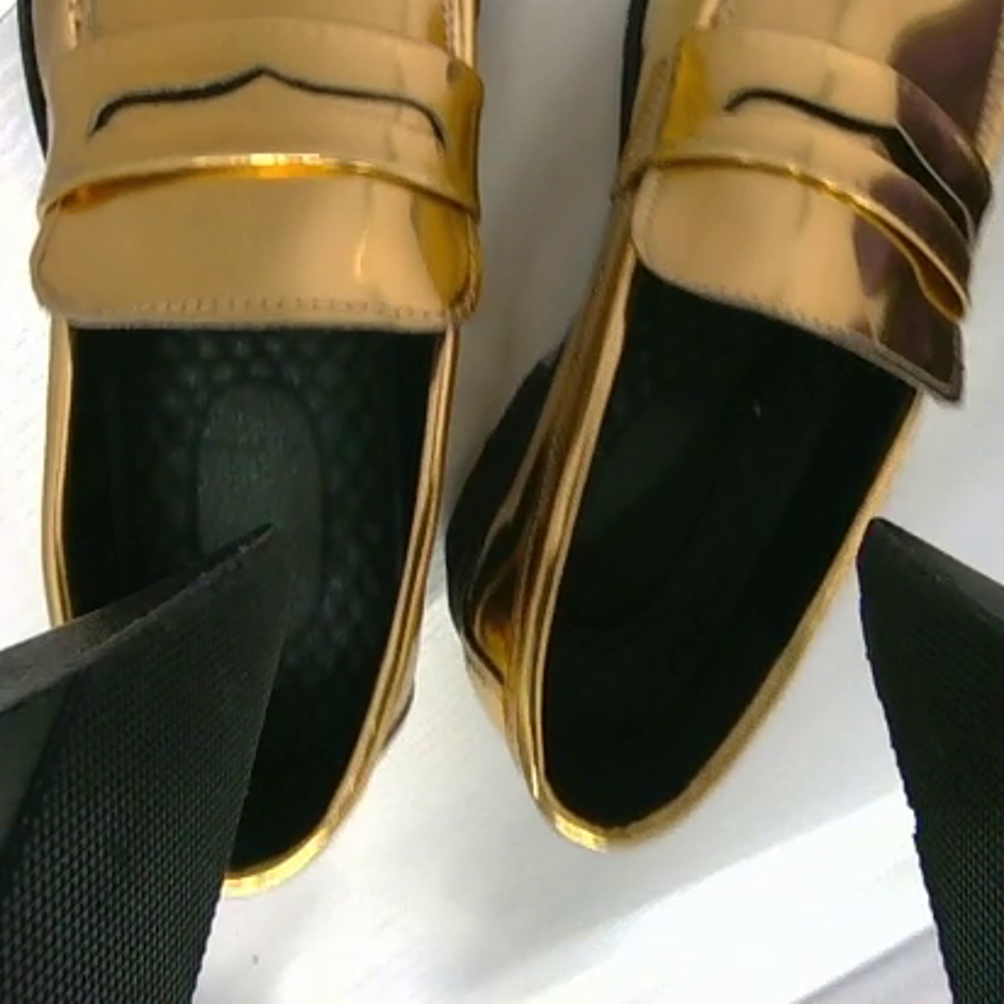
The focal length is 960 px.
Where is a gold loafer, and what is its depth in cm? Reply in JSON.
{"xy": [593, 649], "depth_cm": 23.0}
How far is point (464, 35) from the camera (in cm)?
18.6
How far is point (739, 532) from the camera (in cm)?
22.5
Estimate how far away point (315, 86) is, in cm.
16.6
